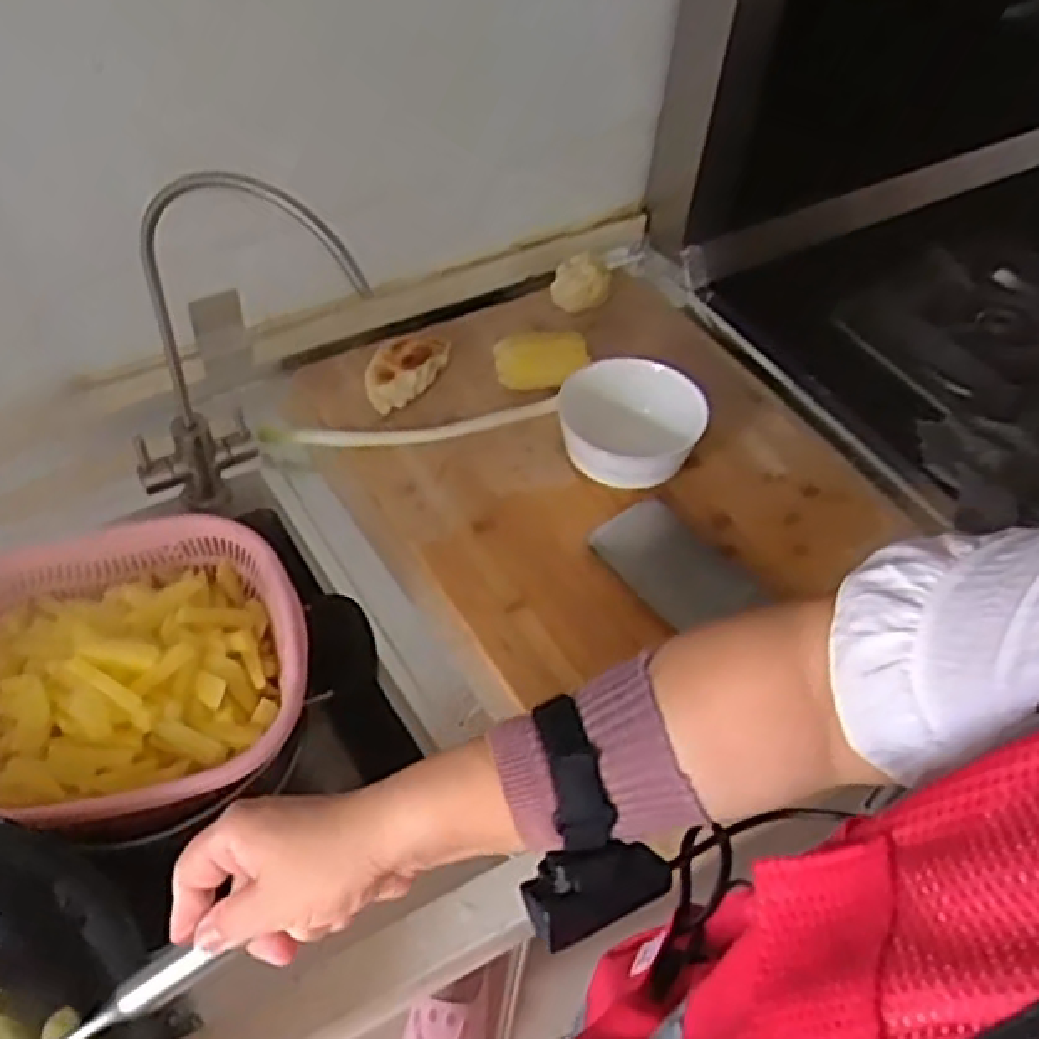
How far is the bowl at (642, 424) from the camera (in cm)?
85.1
